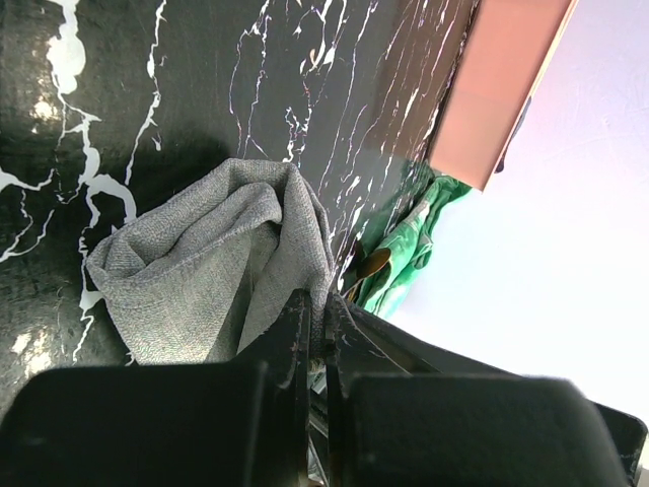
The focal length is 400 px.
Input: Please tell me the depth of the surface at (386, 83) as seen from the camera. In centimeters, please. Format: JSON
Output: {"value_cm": 27.2}
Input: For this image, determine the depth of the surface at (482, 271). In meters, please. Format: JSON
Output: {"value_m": 0.767}
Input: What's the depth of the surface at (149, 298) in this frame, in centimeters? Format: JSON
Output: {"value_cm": 11.4}
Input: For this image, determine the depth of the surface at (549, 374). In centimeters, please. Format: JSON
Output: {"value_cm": 77.1}
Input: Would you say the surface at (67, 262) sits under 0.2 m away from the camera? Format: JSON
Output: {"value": true}
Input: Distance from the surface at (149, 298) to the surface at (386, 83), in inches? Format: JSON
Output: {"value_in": 8.8}
